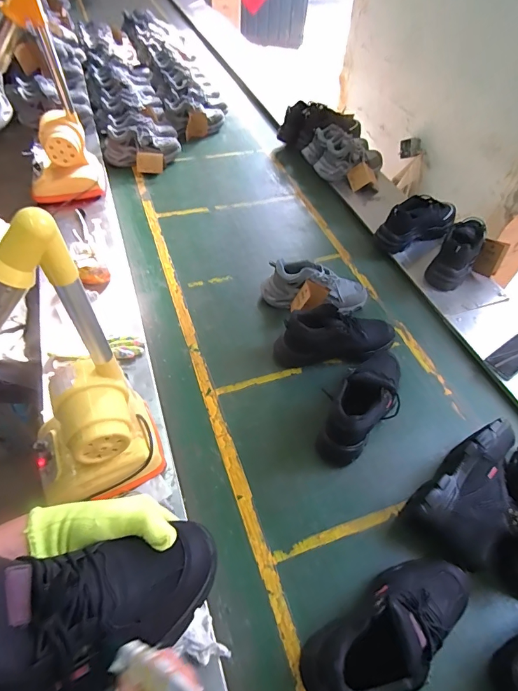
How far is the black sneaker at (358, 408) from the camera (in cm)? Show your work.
Edge pixels: (398, 364), (318, 453)
Real size parallel to the image plane ~ 26.6 cm
Apparent size = sqrt((398 - 318)**2 + (453 - 364)**2) = 120 px
Focal length ~ 390 px
Distance = focal length * real size / apparent size = 390 * 26.6 / 120 = 86.5 cm
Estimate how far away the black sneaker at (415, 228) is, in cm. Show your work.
Edge pixels: (374, 236), (455, 207)
Real size parallel to the image plane ~ 27.6 cm
Apparent size = sqrt((455 - 374)**2 + (236 - 207)**2) = 86 px
Distance = focal length * real size / apparent size = 390 * 27.6 / 86 = 125.2 cm
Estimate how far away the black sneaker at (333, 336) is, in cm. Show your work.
Edge pixels: (274, 343), (395, 333)
Real size parallel to the image plane ~ 30.4 cm
Apparent size = sqrt((395 - 274)**2 + (343 - 333)**2) = 121 px
Distance = focal length * real size / apparent size = 390 * 30.4 / 121 = 98.0 cm
